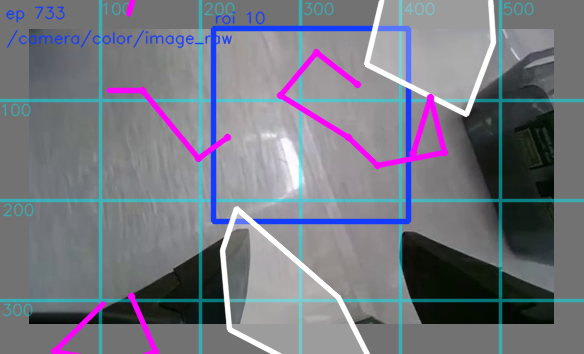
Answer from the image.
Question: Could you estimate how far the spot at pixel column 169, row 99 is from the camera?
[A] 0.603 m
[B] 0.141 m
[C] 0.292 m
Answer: [C] 0.292 m

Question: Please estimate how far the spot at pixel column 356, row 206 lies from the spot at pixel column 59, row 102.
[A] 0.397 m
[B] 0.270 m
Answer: [B] 0.270 m

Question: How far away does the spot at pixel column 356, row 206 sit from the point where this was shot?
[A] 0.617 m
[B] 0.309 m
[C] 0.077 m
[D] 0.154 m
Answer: [B] 0.309 m

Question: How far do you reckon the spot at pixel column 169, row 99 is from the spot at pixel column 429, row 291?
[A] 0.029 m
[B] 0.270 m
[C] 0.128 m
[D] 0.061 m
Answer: [B] 0.270 m

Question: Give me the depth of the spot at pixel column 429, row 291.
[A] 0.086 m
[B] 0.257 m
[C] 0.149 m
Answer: [A] 0.086 m

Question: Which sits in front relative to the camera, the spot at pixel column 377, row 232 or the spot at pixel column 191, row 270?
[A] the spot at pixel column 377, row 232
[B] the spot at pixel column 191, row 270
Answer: [B] the spot at pixel column 191, row 270

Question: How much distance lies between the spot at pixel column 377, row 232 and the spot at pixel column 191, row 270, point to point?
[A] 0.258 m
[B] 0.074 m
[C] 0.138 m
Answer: [A] 0.258 m

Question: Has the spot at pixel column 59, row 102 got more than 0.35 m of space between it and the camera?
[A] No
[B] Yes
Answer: [A] No

